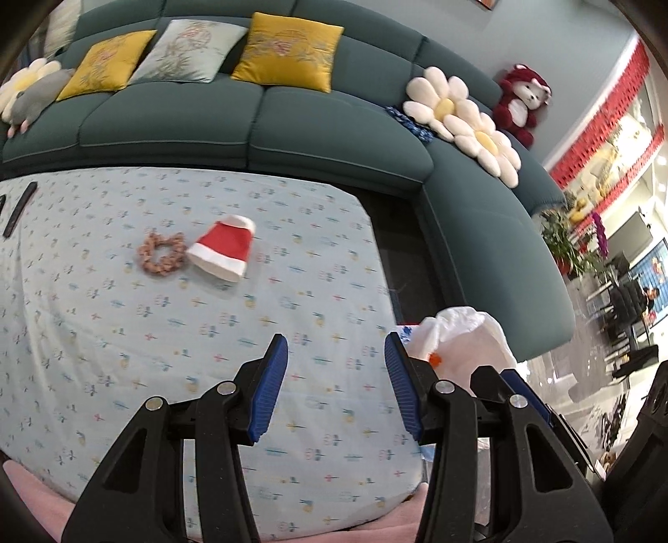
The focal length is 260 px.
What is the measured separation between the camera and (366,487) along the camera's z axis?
0.780ft

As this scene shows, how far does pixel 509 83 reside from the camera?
1088 millimetres

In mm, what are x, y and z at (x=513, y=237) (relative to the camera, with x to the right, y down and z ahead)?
(661, -126, 779)

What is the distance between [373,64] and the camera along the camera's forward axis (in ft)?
3.245

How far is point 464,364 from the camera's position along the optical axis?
1.593ft

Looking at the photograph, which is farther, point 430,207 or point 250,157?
point 430,207

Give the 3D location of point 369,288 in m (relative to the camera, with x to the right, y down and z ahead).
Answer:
(0.056, 0.028, 0.407)

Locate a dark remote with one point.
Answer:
(19, 208)

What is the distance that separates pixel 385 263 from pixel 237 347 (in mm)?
864

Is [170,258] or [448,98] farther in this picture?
[448,98]

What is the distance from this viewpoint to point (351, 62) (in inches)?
37.66

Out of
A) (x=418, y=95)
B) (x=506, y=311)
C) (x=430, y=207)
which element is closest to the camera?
(x=506, y=311)

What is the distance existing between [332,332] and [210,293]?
0.574ft

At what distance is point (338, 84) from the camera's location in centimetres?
100.1

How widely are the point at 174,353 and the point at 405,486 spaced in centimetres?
34.9

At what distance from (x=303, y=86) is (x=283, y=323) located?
3.336 feet

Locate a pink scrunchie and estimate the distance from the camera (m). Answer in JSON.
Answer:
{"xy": [160, 252], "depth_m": 0.315}

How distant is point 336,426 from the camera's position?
0.277 metres

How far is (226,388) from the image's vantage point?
0.077m

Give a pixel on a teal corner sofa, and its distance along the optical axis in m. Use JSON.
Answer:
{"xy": [335, 125], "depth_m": 0.792}

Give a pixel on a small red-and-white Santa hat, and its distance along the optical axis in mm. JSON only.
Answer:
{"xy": [222, 250], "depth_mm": 321}

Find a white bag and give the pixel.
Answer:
[464, 334]
